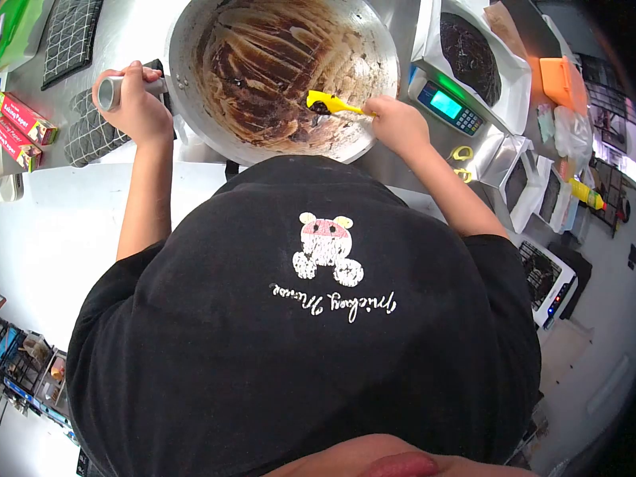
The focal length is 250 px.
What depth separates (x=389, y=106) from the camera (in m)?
0.304

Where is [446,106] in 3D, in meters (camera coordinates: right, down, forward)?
(0.292, -0.286, 0.426)

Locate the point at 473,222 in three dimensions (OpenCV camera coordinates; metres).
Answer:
(0.209, -0.022, 0.277)

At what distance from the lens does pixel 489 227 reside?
0.897ft

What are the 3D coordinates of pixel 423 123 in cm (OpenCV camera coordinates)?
(16.5, -17.3, 31.8)

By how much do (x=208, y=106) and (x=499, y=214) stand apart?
798mm

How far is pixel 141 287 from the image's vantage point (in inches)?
5.17

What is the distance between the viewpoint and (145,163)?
215 millimetres

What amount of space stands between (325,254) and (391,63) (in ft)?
1.289

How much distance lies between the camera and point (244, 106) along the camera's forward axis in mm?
337

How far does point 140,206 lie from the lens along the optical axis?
0.235 metres

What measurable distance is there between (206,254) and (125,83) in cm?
19.2

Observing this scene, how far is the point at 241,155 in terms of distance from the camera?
298 millimetres

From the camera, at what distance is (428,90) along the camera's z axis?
39.9cm

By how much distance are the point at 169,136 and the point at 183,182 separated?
109.0 cm

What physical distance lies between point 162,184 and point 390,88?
15.45 inches

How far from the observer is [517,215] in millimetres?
597
